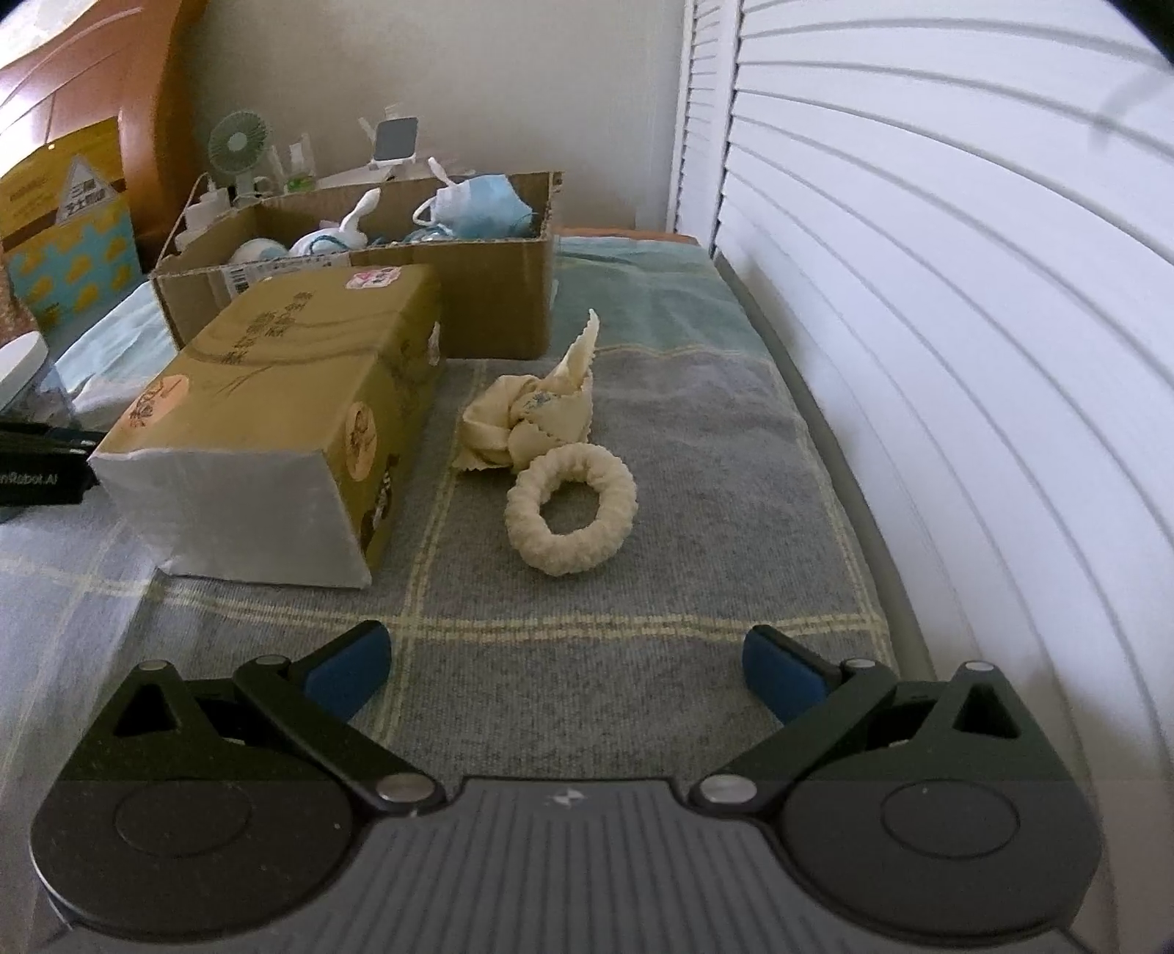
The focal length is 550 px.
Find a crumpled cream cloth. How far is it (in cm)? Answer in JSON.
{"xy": [527, 419], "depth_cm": 18.8}
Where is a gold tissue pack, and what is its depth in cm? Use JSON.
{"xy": [271, 412], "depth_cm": 13.6}
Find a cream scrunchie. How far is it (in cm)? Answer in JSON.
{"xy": [570, 511], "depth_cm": 18.4}
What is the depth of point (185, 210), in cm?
62.8
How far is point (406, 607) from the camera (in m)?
0.16
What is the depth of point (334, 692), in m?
0.10
